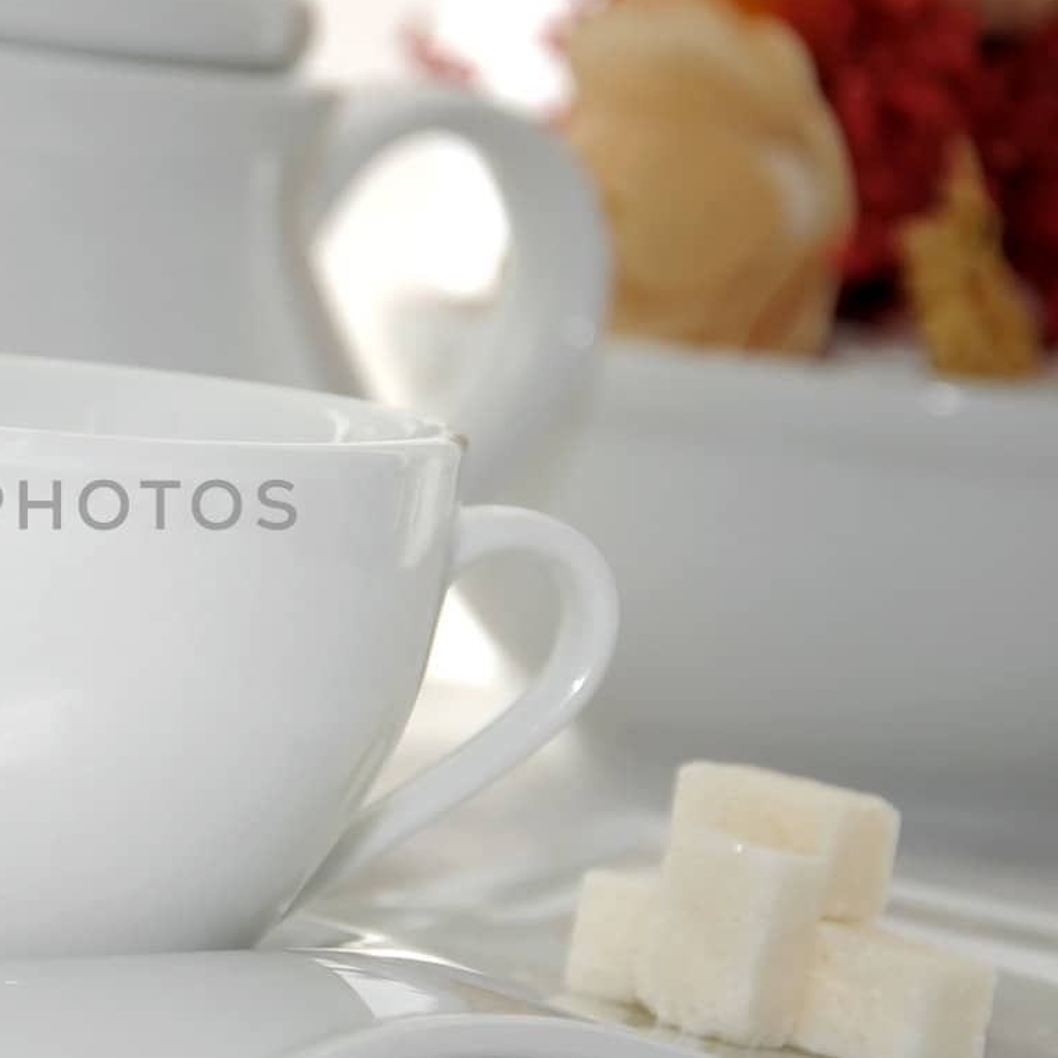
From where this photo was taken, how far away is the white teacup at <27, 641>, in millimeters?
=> 382 mm.
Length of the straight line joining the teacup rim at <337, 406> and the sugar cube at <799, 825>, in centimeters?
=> 6.5 cm.
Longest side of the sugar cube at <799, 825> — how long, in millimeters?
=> 24 mm.
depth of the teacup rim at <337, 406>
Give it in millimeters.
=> 427 mm.
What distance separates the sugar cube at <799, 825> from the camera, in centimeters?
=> 41.7 cm.
